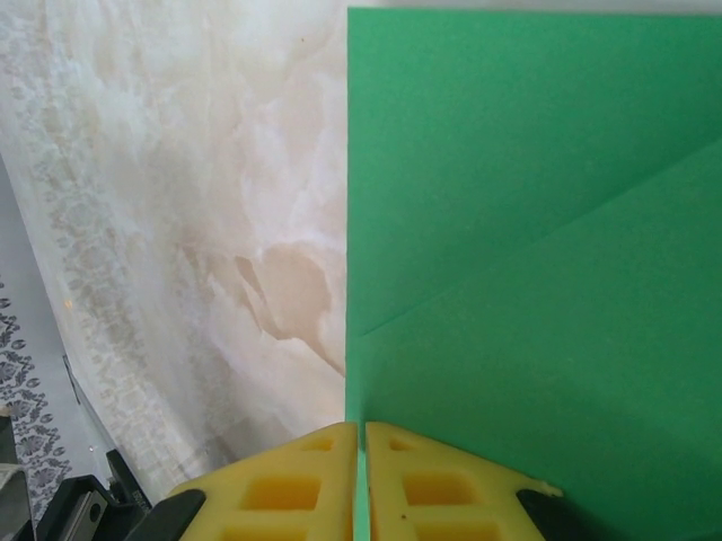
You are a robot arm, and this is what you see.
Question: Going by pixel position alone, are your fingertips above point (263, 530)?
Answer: Yes.

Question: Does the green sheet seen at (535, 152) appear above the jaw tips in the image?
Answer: Yes.

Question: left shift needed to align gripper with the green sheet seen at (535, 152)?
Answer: No.

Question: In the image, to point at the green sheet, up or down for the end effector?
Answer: up

